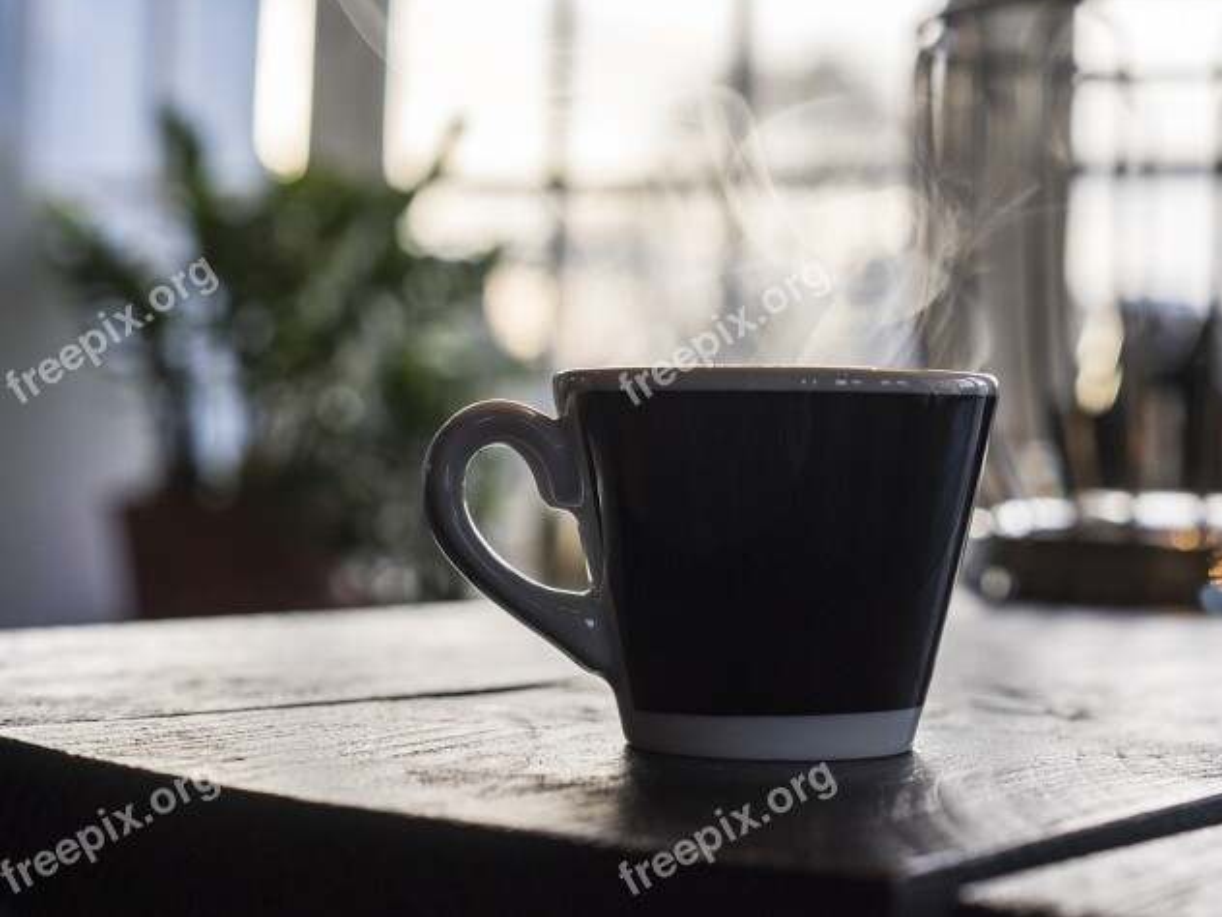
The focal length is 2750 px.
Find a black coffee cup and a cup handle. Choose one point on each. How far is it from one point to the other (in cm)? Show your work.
Black coffee cup: at (741, 546), depth ~ 47.3 cm
Cup handle: at (476, 552), depth ~ 49.3 cm
Gap across the image ~ 4.8 cm
Depth gap = 49.3 - 47.3 = 2.0 cm
Straight-line distance = sqrt(gap across the image**2 + depth gap**2) = sqrt(4.8**2 + 2.0**2) = 5.2 cm
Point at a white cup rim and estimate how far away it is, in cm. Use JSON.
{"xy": [774, 380], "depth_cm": 47.1}
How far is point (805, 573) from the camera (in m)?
0.473
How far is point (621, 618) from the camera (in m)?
0.487
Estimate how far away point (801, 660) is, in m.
0.473
